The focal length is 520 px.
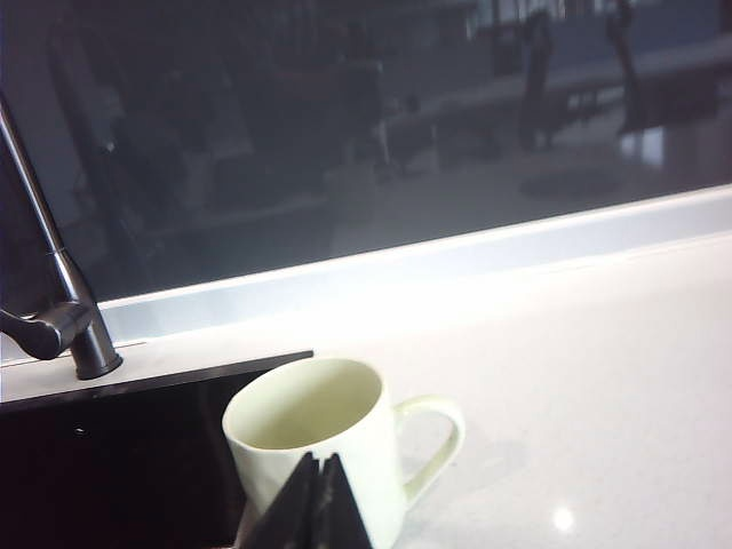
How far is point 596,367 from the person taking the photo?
414 mm

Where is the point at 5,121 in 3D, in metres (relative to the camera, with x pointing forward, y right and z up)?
(0.503, -0.356, 0.146)

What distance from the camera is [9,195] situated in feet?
1.909

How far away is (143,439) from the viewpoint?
43.2cm

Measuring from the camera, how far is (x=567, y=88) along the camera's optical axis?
57.0cm

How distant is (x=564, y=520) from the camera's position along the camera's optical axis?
0.285 meters

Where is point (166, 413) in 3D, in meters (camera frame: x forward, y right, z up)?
(0.465, -0.184, -0.125)

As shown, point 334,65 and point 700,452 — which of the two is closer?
point 700,452

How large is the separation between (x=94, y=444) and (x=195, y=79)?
370 mm

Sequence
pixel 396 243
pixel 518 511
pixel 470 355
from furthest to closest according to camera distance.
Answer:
pixel 396 243
pixel 470 355
pixel 518 511

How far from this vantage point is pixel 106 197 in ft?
1.940

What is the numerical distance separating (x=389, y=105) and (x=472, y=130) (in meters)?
0.098

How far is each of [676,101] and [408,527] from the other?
0.538 m

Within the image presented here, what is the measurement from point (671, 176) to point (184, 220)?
567 mm

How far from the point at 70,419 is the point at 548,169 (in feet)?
1.831

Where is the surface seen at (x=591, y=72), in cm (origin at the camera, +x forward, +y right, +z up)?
(56.5, 23.7, 21.6)

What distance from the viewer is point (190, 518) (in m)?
0.337

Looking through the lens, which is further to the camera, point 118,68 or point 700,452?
point 118,68

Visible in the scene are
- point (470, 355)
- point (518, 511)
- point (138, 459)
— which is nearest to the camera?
point (518, 511)

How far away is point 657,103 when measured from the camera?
57.8cm

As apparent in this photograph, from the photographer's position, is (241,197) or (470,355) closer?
(470,355)

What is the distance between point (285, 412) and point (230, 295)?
329mm

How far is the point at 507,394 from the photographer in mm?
402
